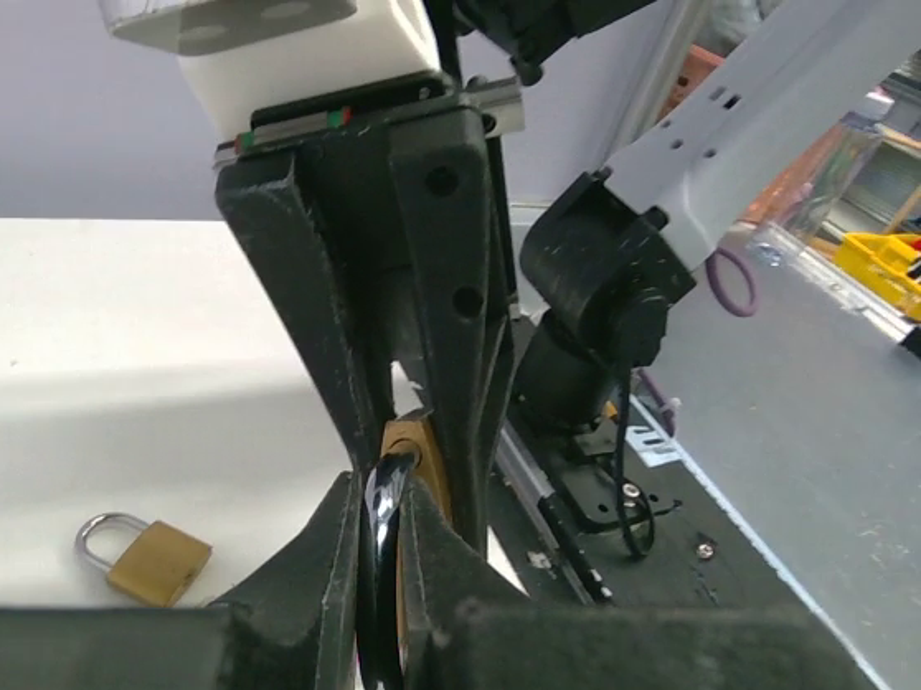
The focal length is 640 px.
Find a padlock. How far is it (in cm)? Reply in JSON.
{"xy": [164, 560], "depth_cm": 29.6}
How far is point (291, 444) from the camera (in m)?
0.379
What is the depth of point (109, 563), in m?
0.297
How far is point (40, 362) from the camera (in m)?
0.384
